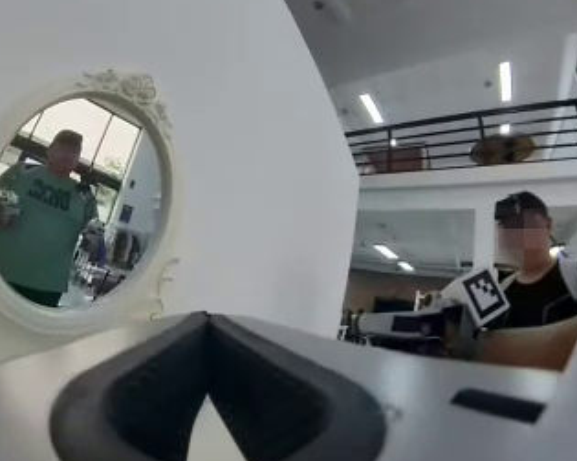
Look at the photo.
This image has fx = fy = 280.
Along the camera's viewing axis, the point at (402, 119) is 253.3 inches out.
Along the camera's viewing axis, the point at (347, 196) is 77.7 inches out.
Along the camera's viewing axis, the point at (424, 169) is 158.8 inches out.
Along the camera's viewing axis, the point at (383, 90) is 228.2 inches out.
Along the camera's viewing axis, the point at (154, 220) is 29.3 inches out.
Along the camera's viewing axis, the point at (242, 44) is 39.0 inches out.
